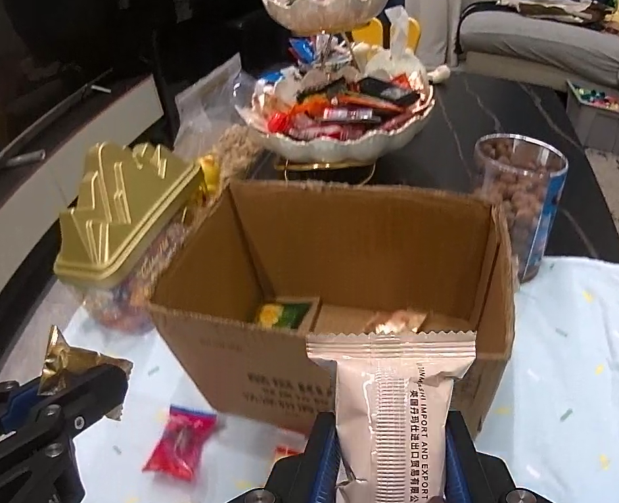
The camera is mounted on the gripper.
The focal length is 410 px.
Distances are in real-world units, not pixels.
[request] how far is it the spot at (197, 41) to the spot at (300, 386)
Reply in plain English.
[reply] The spot at (300, 386) lies at a distance from the spot at (197, 41) of about 203.0cm.
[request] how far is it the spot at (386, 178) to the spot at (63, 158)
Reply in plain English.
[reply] The spot at (63, 158) lies at a distance from the spot at (386, 178) of about 119.1cm.
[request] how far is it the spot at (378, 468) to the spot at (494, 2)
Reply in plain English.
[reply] The spot at (494, 2) lies at a distance from the spot at (378, 468) of about 247.3cm.
